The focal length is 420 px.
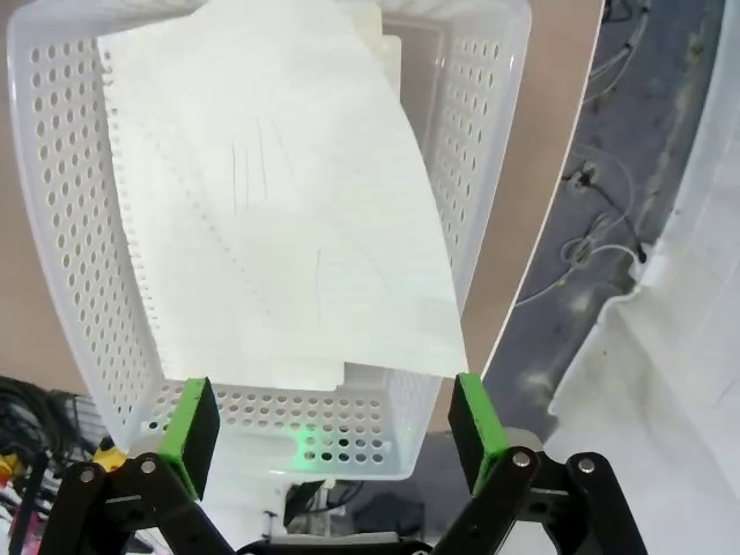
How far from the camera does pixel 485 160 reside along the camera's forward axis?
0.154 metres

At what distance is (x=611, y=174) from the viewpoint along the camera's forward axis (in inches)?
45.68

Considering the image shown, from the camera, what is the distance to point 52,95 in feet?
0.466

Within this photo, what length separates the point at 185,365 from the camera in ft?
0.963

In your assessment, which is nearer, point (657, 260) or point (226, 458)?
point (226, 458)

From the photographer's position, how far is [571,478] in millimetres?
83

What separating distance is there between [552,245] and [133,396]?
4.305 ft

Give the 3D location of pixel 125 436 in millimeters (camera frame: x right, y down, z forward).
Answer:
(-172, 105, 245)

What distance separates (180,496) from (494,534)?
0.216 ft

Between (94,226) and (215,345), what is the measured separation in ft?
0.395

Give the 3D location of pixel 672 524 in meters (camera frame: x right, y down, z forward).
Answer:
(0.905, 0.715, 0.875)

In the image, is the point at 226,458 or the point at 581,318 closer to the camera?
the point at 226,458

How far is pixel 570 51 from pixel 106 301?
31.1 cm

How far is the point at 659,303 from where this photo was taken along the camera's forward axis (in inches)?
45.60

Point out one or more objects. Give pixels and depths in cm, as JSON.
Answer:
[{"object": "white latticed basket", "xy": [69, 231], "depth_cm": 17.9}]

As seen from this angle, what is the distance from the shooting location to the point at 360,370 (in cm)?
30.5

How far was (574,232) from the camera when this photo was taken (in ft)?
4.188

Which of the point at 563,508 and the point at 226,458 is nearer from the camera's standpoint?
the point at 563,508
